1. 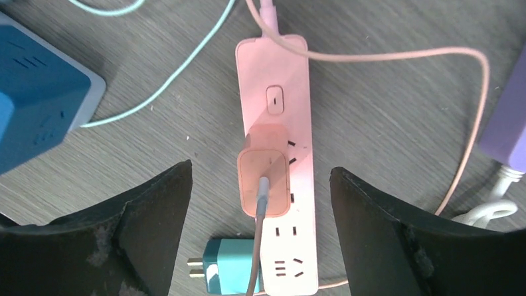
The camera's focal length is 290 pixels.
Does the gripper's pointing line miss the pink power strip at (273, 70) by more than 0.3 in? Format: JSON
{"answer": true}
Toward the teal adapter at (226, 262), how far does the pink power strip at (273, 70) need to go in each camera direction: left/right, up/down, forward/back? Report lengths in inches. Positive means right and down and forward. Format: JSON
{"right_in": -1.4, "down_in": 5.6, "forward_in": 2.1}
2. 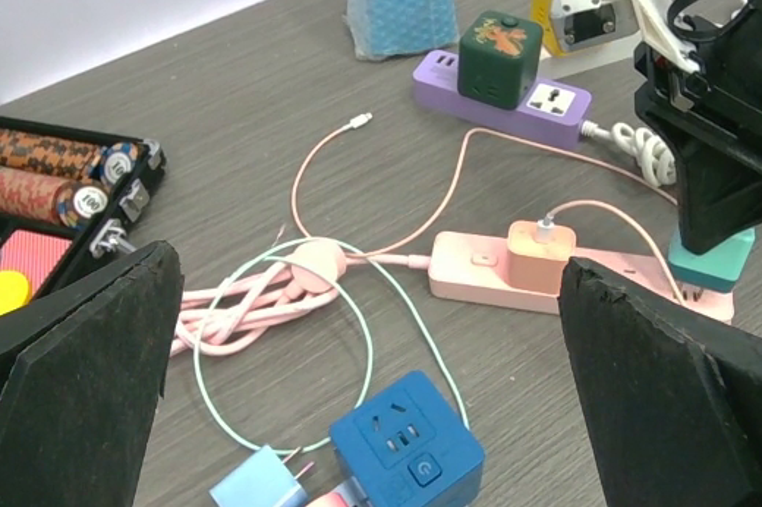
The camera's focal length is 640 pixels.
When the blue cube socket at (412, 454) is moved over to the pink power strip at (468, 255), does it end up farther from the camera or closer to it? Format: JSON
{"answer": "farther"}
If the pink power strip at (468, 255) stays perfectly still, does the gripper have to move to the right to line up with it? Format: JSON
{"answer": true}
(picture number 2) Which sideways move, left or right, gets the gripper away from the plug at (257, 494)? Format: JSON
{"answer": "right"}
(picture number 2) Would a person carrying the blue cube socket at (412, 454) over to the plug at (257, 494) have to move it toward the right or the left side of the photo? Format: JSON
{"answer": "left"}
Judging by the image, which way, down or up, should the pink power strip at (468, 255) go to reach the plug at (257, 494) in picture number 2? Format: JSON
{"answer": "down"}
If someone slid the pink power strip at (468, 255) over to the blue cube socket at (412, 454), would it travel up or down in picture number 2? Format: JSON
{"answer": "down"}
